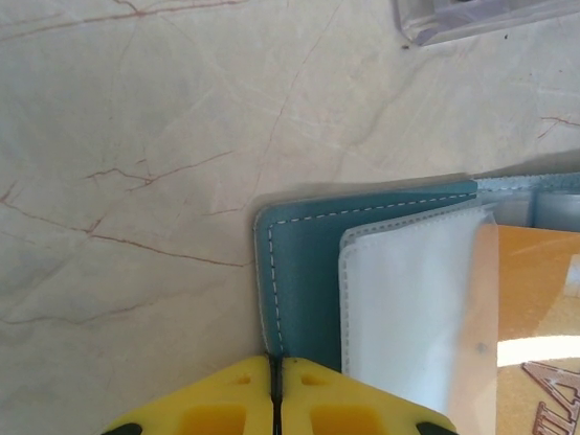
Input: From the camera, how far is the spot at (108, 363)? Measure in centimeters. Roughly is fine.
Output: Approximately 8 centimeters
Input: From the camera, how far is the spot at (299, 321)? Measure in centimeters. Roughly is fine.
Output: Approximately 9 centimeters
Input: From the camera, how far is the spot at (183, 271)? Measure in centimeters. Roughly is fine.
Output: Approximately 8 centimeters
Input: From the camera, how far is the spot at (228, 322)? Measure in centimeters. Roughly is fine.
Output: Approximately 9 centimeters
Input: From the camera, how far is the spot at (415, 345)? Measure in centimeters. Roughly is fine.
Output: Approximately 10 centimeters
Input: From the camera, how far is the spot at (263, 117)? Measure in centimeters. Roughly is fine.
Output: Approximately 8 centimeters
